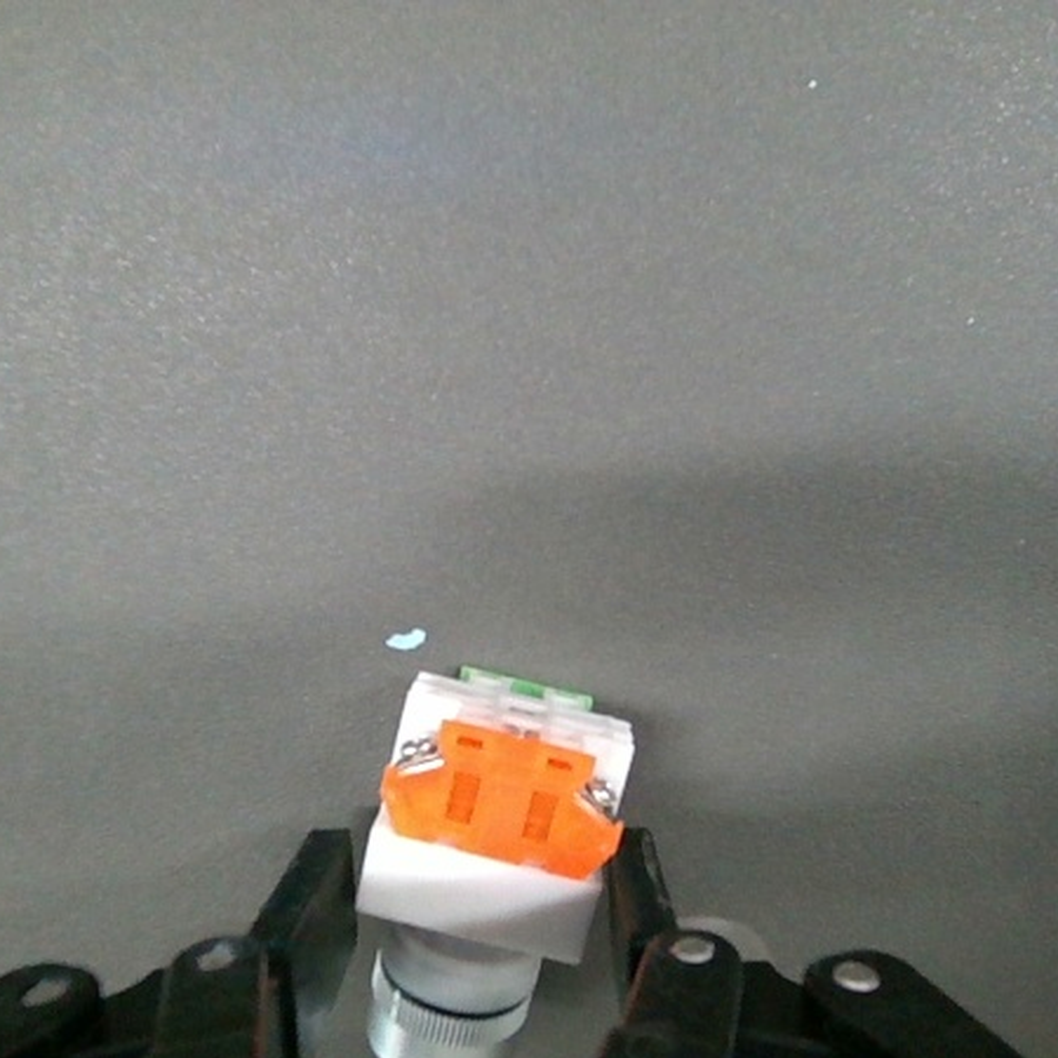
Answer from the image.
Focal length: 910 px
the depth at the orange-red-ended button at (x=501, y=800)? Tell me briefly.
Around 138 millimeters.
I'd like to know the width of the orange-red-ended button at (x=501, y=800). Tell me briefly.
Looks like 19 millimeters.
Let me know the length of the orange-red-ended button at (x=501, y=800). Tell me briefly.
Best guess, 36 millimeters.
